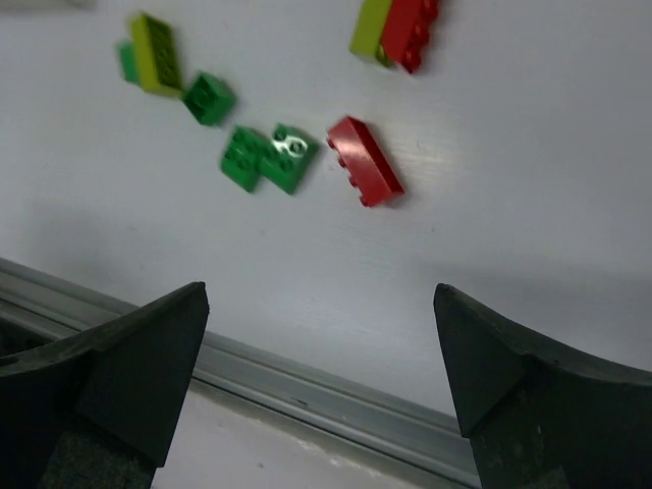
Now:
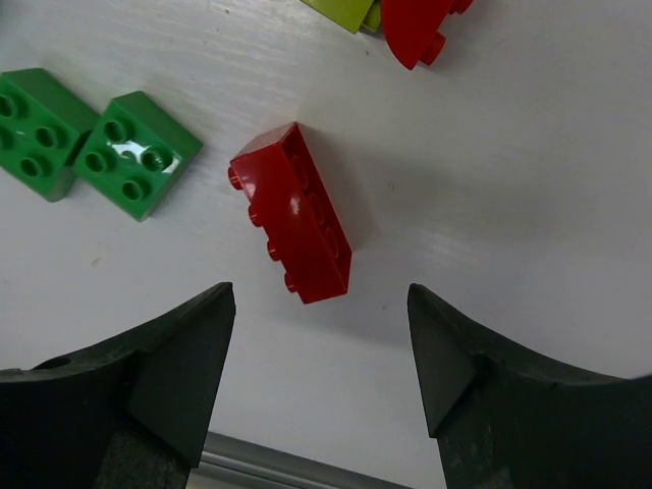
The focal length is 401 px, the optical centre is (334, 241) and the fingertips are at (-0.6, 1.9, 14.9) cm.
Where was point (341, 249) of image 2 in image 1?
[391, 180]
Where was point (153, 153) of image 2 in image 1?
[293, 143]
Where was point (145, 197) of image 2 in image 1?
[289, 168]
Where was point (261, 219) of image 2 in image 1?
[345, 162]
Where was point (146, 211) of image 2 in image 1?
[291, 185]
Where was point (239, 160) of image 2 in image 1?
[332, 131]
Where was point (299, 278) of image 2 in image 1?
[366, 193]
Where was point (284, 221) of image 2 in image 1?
[356, 160]
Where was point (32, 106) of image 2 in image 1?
[245, 135]
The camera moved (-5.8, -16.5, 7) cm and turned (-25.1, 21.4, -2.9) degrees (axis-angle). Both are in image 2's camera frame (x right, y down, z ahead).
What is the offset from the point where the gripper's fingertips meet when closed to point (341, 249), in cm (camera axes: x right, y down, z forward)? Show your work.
In image 1: (391, 180)
Lens distortion: small
Without the rotation = (391, 180) rotated by (25.1, -21.4, 2.9) degrees = (242, -33)
Disparity in y = -33 - 249 = -282 px
Pixels from centre = -33 - 241 = -274 px
Depth = (focal length × move down - pixels from centre × move ahead) / disparity = (401 × (-16.5) - (-274) × 7) / (-282) = (-6616.5 - (-1918)) / (-282) = -4698.5 / (-282) = 16.7 cm
Right of the camera = (x - centre x) × depth / focal length = (341 - 334) × 16.7 / 401 = 0.3 cm
Down from the camera = (y - centre y) × depth / focal length = (249 - 241) × 16.7 / 401 = 0.3 cm
Offset = (right, down, depth) - fingertips = (0.3, 0.3, 16.7) - (-0.6, 1.9, 14.9) = (0.9, -1.6, 1.8) cm
If I closed now, would that point be between the fingertips? no
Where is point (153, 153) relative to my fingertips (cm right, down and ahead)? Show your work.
In image 1: (293, 143)
Lens distortion: small
Without the rotation = (293, 143) rotated by (25.1, -21.4, 2.9) degrees = (102, -125)
Disparity in y = -125 - 153 = -278 px
Pixels from centre = -125 - 241 = -366 px
Depth = (focal length × move down - pixels from centre × move ahead) / disparity = (401 × (-16.5) - (-366) × 7) / (-278) = (-6616.5 - (-2562)) / (-278) = -4054.5 / (-278) = 14.6 cm
Right of the camera = (x - centre x) × depth / focal length = (153 - 334) × 14.6 / 401 = -6.6 cm
Down from the camera = (y - centre y) × depth / focal length = (153 - 241) × 14.6 / 401 = -3.2 cm
Offset = (right, down, depth) - fingertips = (-6.6, -3.2, 14.6) - (-0.6, 1.9, 14.9) = (-6.0, -5.1, -0.3) cm
If I closed now, would that point be between the fingertips? no
